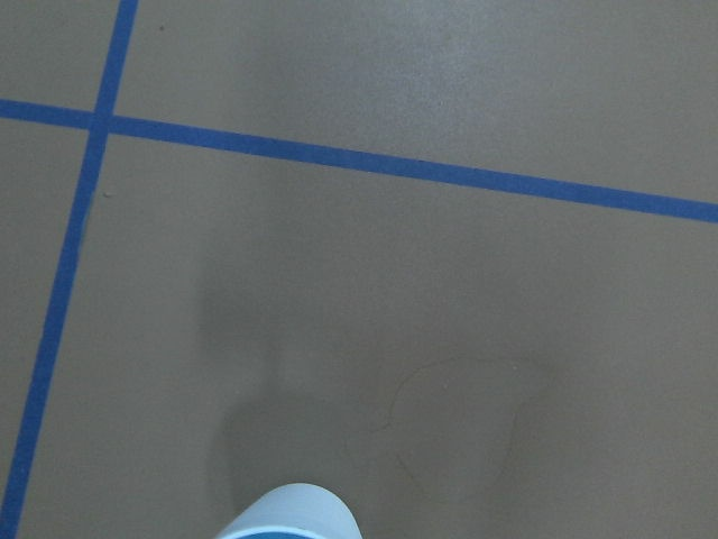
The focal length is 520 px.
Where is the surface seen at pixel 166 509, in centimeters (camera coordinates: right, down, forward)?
(-9.4, 11.8, 25.2)

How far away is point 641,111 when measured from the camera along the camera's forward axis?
10.91 inches

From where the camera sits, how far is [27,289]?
263 millimetres

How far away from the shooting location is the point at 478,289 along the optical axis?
10.46 inches

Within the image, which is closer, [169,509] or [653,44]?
[169,509]

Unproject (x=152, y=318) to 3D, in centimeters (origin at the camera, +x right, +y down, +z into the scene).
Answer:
(-10.5, 2.6, 26.2)

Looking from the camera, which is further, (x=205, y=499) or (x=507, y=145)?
(x=507, y=145)

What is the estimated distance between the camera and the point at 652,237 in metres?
0.27

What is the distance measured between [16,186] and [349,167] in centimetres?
17.4

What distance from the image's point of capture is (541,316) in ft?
0.87

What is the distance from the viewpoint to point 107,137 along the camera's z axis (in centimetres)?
27.2

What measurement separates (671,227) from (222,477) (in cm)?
26.2

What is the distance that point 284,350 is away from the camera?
261mm

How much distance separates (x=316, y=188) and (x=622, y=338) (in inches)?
6.87

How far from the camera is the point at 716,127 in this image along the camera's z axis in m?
0.28

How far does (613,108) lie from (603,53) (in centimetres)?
3.1

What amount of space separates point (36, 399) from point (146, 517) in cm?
8.0

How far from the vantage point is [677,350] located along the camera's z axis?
0.26 metres

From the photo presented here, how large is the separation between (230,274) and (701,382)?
0.25 metres

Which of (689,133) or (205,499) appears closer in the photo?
(205,499)

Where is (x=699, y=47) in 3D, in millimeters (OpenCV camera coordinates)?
(186, -120, 282)
